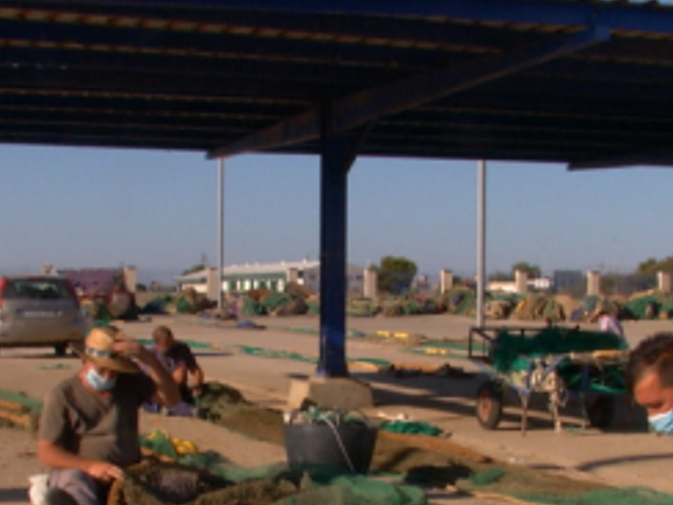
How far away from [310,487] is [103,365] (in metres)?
1.49

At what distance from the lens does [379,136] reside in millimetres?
18600

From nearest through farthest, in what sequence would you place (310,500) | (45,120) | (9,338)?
(310,500)
(45,120)
(9,338)

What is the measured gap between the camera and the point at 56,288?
2649 centimetres

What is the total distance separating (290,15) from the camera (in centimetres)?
1113

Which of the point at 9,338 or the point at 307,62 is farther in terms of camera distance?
the point at 9,338

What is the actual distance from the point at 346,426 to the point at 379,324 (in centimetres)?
3498

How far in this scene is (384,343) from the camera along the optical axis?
3283cm

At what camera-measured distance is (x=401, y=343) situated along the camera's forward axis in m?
32.3

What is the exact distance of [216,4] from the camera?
34.3 feet

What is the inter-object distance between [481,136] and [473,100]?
316cm

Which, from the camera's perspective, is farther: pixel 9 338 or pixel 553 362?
pixel 9 338

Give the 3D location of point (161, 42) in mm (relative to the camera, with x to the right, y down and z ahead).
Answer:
(-1547, -1841, 12337)

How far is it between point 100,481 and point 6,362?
15922 mm

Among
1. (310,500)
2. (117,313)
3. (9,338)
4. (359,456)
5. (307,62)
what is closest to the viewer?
(310,500)

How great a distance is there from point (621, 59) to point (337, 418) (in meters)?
4.48

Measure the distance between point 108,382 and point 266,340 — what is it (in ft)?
84.7

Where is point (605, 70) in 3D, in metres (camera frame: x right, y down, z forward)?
(2.59, -1.74, 13.40)

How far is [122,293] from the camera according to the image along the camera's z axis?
1807 inches

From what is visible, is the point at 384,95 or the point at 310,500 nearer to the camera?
the point at 310,500

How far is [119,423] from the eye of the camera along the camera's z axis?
8.41 metres

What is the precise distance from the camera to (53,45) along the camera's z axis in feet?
41.1

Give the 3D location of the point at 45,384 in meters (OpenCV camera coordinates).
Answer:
(-4.06, 1.85, 19.08)
